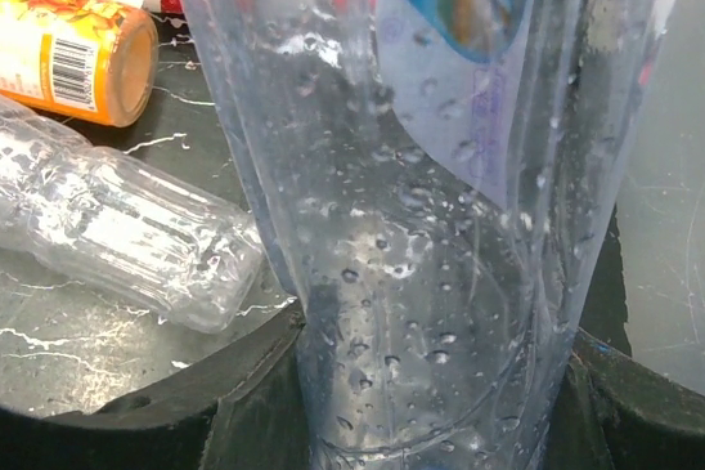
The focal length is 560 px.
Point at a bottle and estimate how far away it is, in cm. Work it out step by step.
Pixel: (4, 177)
Edges: (41, 260), (89, 145)
Size in the image = sqrt((89 - 41)**2 + (260 - 145)**2) = 125 px
Actual size ~ 6.7 cm
Distance = focal length * actual size / size in the image = 560 * 6.7 / 125 = 30.0 cm
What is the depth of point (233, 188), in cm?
32.6
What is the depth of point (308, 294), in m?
0.09
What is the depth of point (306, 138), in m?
0.07
